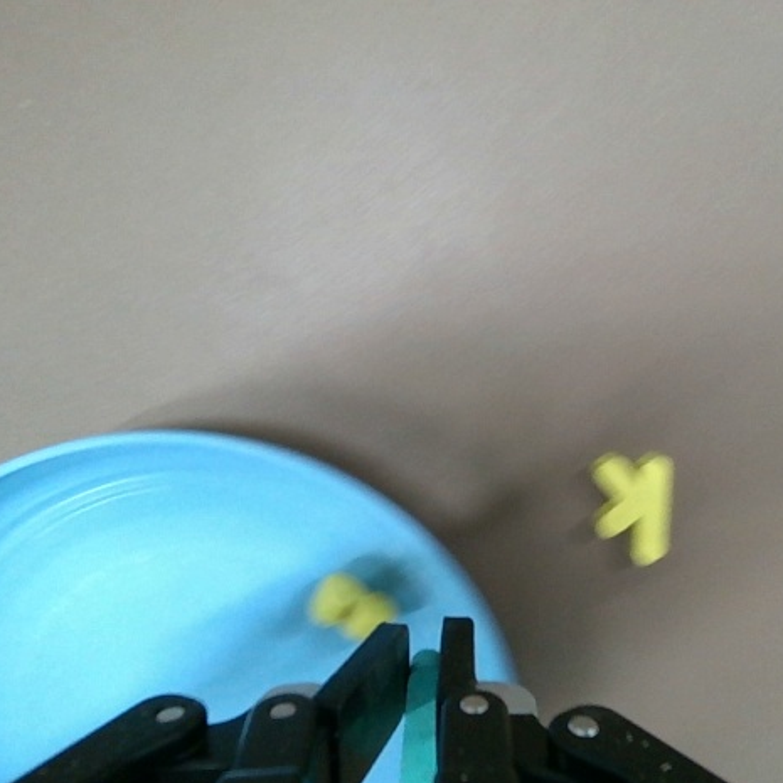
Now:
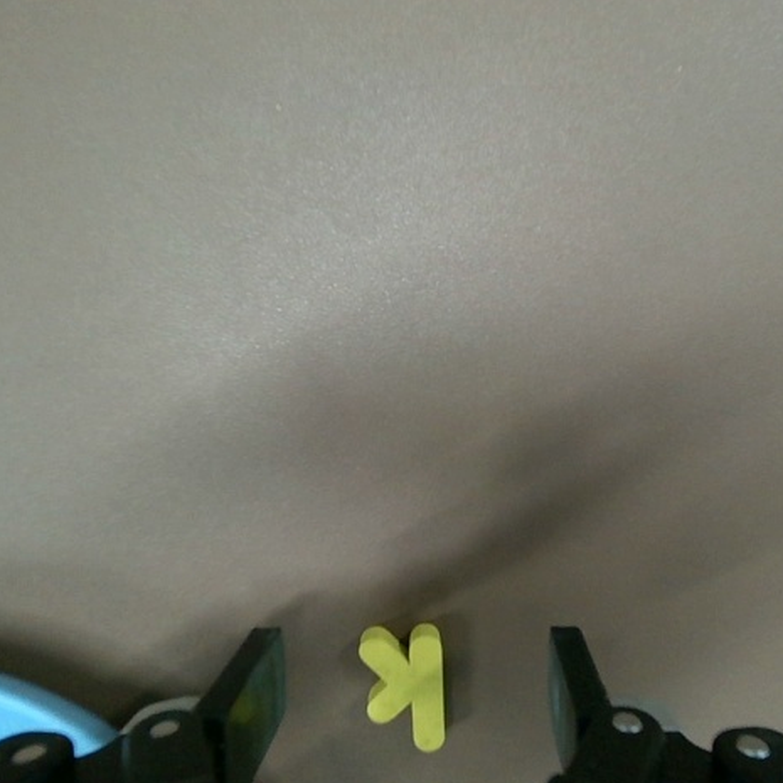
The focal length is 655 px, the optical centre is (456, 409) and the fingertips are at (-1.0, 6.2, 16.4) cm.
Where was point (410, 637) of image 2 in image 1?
[639, 463]
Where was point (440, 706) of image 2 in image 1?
[659, 526]
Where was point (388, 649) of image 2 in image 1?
[619, 472]
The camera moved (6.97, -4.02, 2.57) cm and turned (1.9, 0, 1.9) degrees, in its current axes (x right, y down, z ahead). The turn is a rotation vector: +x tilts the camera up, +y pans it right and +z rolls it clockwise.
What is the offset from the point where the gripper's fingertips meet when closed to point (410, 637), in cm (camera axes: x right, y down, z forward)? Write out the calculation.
Match in image 1: (639, 463)
Lens distortion: small
With the camera's turn undone = (639, 463) rotated by (-1.9, 0, -1.9) degrees = (642, 479)
Shift in x = 642 - 410 = 232 px
Pixels from centre = 642 - 456 = 186 px
Depth = (focal length · move right - pixels from centre · move ahead) / shift = (655 · 6.97 - 186 · 2.57) / 232 = (4565.35 - 478.02) / 232 = 4087.33 / 232 = 17.6 cm
Right of the camera = (x - centre x) · depth / focal length = (410 - 456) · 17.6 / 655 = -1.2 cm
Down from the camera = (y - centre y) · depth / focal length = (637 - 409) · 17.6 / 655 = 6.1 cm
From the fingertips = (right, down, depth) - fingertips = (-1.2, 6.1, 17.6) - (-1.0, 6.2, 16.4) = (-0.2, -0.1, 1.2) cm
Between the fingers? maybe
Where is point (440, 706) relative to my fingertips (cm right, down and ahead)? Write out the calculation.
Match in image 1: (659, 526)
Lens distortion: small
With the camera's turn undone = (659, 526) rotated by (-1.9, 0, -1.9) degrees = (664, 542)
Shift in x = 664 - 440 = 224 px
Pixels from centre = 664 - 456 = 208 px
Depth = (focal length · move right - pixels from centre · move ahead) / shift = (655 · 6.97 - 208 · 2.57) / 224 = (4565.35 - 534.56) / 224 = 4030.79 / 224 = 18.0 cm
Right of the camera = (x - centre x) · depth / focal length = (440 - 456) · 18.0 / 655 = -0.4 cm
Down from the camera = (y - centre y) · depth / focal length = (706 - 409) · 18.0 / 655 = 8.2 cm
From the fingertips = (right, down, depth) - fingertips = (-0.4, 8.2, 18.0) - (-1.0, 6.2, 16.4) = (0.6, 2.0, 1.6) cm
Between the fingers? no
